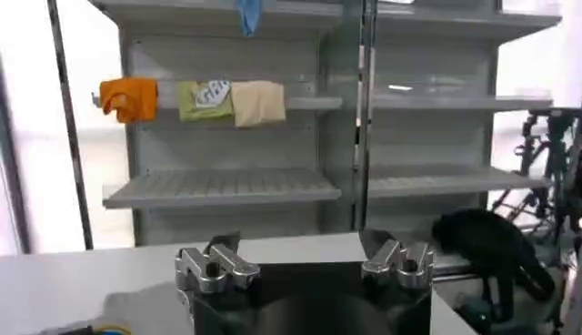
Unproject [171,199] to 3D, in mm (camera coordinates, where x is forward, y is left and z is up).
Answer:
(1118, 458, -99)

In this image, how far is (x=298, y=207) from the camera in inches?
61.97

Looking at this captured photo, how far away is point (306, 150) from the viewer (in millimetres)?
1555

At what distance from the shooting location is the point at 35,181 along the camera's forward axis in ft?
5.31

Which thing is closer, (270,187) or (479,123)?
(270,187)

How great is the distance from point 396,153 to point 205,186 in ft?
3.35

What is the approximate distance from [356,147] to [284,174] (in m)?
0.45

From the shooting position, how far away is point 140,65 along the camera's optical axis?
1379 mm

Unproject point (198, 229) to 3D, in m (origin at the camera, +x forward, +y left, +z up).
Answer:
(1.528, 0.487, -0.287)

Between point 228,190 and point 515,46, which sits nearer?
point 228,190

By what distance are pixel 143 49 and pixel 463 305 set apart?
5.850 feet

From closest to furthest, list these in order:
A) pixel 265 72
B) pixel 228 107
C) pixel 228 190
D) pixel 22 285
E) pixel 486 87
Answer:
pixel 22 285
pixel 228 107
pixel 228 190
pixel 265 72
pixel 486 87

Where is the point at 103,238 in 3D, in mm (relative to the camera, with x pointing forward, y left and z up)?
(1710, 1096, -371)

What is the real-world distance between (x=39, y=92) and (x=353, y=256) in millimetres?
1803

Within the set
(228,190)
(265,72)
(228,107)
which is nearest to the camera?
(228,107)

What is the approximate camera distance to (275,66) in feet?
4.82

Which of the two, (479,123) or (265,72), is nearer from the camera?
(265,72)

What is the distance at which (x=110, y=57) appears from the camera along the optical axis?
4.984 ft

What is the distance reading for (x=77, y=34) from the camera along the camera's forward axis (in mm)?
1485

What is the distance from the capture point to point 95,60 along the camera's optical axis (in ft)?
4.98

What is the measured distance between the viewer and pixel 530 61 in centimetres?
166.3

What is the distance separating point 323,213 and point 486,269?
752 mm

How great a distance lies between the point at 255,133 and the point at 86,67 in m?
0.93
